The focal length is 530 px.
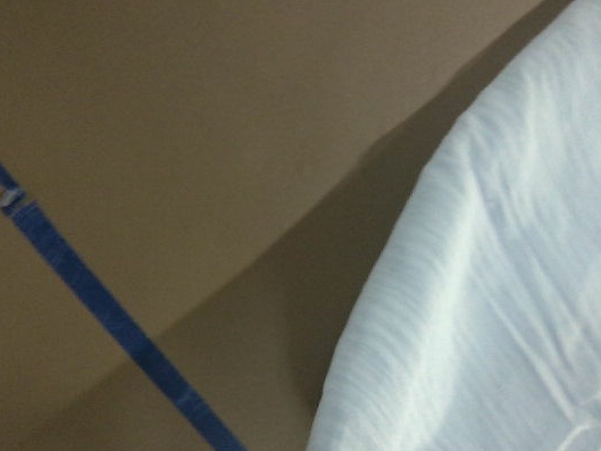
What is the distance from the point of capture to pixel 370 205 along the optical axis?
0.216 m

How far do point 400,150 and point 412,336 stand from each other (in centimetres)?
7.5

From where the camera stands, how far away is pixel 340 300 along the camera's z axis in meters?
0.218

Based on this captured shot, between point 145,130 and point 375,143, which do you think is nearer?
point 145,130

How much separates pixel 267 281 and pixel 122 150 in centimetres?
7.3

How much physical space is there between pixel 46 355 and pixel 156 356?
3.9 cm

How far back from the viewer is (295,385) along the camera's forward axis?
0.218 metres

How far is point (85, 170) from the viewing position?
0.186m

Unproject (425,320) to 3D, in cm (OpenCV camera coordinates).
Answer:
(4.7, 3.6, 19.9)

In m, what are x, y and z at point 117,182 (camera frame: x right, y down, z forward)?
(-0.066, -0.015, 0.189)

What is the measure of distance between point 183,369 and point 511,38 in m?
0.190

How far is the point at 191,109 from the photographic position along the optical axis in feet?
0.632

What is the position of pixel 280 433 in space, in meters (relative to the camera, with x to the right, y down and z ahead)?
(-0.009, 0.087, 0.219)

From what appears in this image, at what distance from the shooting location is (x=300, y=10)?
0.650 feet

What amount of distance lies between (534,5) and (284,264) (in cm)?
15.1

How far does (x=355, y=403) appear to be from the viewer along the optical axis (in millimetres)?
179

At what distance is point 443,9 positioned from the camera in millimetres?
213

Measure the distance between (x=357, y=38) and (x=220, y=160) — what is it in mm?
71

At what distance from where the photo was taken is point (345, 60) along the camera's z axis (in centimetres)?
20.5

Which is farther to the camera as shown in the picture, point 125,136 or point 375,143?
point 375,143

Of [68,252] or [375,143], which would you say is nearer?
[68,252]
